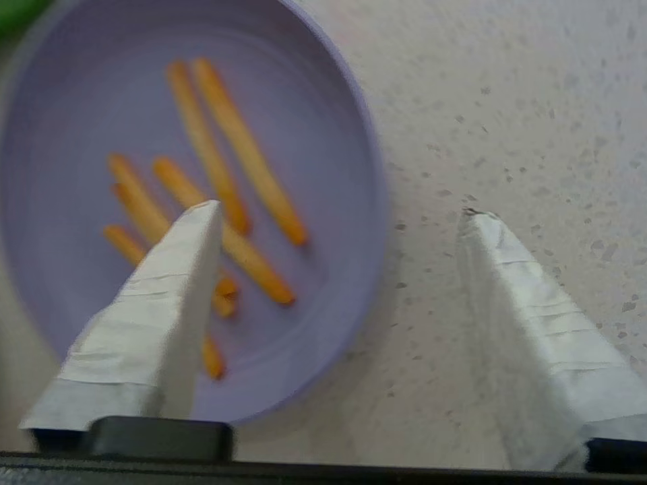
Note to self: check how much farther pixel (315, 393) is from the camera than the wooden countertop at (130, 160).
no wooden countertop in this image

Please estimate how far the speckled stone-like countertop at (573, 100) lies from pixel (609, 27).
2.9 cm

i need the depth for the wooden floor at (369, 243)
not visible

